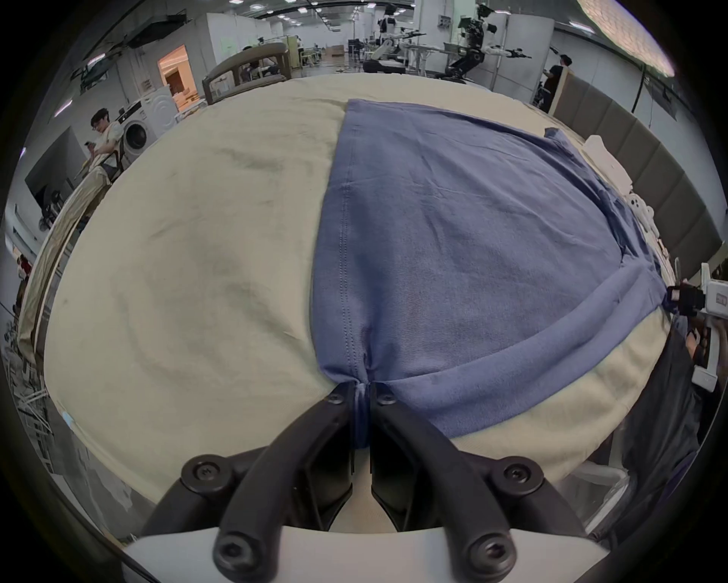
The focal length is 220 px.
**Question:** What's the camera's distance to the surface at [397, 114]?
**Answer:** 0.288 m.

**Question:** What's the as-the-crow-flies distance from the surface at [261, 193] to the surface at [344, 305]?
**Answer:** 0.131 m.

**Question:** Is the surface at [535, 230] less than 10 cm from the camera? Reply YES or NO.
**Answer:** NO.

